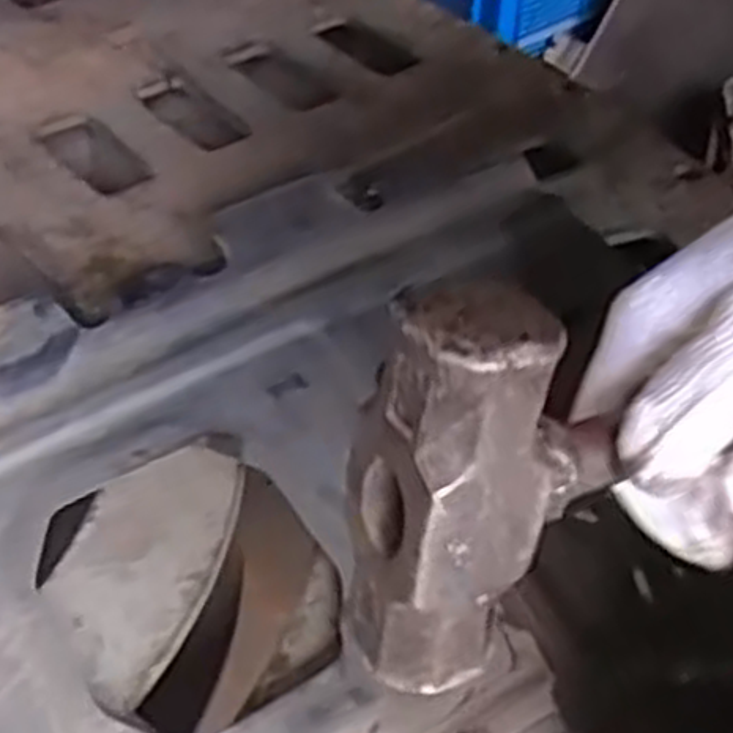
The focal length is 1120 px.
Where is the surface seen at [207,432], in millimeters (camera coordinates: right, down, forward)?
(-89, 36, 629)

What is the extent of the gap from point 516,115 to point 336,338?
0.356m

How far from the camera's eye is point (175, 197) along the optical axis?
84.8cm

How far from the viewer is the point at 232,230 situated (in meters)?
0.725

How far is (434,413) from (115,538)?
375 millimetres

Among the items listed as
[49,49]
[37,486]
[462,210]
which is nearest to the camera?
[37,486]

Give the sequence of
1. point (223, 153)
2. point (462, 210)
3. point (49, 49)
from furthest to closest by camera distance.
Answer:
1. point (49, 49)
2. point (223, 153)
3. point (462, 210)

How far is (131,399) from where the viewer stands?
2.109ft

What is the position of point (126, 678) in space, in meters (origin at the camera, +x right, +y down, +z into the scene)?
(-0.118, 0.153, 0.563)

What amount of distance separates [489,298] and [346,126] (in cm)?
65.5

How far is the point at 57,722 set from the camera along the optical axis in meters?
0.520

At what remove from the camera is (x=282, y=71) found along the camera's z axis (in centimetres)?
103.2

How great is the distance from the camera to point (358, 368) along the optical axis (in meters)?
0.679

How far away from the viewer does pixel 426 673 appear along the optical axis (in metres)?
0.334

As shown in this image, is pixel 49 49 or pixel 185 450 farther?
pixel 49 49

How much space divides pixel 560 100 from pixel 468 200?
0.742 ft

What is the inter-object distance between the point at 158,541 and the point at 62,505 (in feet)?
0.191

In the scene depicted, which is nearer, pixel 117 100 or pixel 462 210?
pixel 462 210

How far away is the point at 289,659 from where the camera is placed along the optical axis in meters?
0.570

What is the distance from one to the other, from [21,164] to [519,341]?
686 millimetres

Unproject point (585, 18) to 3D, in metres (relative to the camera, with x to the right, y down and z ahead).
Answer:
(0.382, -0.607, 1.930)

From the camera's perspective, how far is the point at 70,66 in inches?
38.81

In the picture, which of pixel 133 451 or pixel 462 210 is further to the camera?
pixel 462 210
